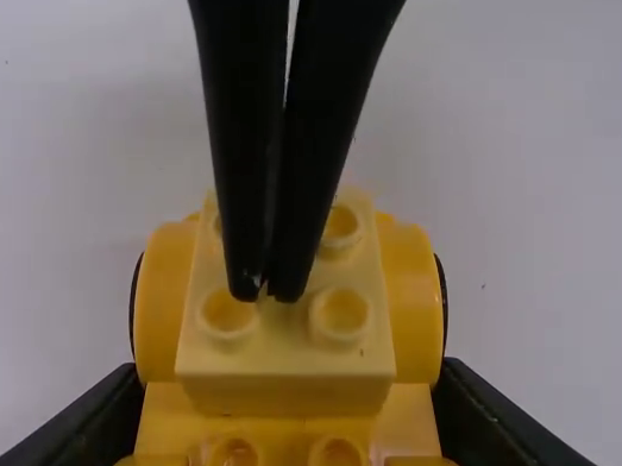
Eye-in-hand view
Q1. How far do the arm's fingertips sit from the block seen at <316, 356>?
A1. 0.033 m

